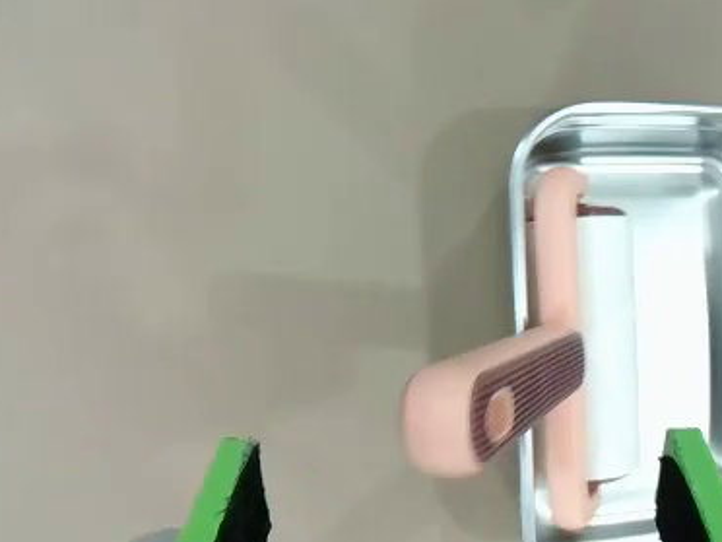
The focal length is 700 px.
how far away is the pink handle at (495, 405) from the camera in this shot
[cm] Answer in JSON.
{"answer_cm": 15.9}

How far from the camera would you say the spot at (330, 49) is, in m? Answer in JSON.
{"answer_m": 0.292}

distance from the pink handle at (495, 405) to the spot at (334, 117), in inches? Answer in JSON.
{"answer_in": 6.6}

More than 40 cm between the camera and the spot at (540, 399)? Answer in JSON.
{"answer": false}

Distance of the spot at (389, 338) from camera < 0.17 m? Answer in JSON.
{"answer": false}

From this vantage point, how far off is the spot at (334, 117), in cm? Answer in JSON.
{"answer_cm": 29.2}

